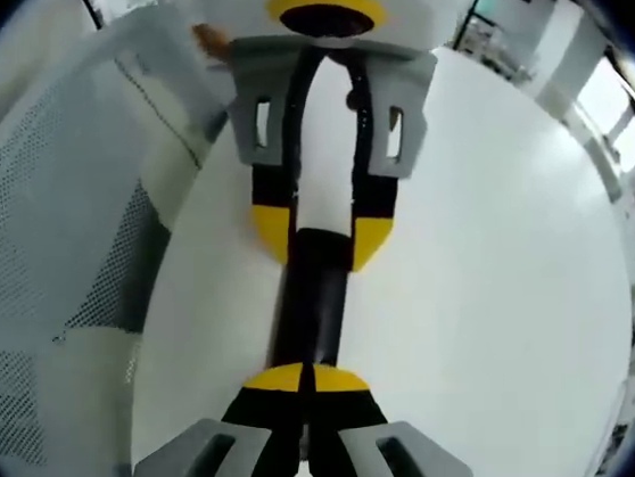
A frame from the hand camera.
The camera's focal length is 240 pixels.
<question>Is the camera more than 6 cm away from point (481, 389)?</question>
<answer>yep</answer>
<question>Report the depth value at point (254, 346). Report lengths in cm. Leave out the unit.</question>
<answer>14.1</answer>
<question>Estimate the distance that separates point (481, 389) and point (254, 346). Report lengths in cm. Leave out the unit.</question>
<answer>19.0</answer>
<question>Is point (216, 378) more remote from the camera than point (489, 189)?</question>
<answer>nope</answer>
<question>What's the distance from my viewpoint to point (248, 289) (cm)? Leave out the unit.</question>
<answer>15.5</answer>
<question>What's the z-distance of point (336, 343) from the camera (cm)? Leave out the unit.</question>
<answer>13.7</answer>
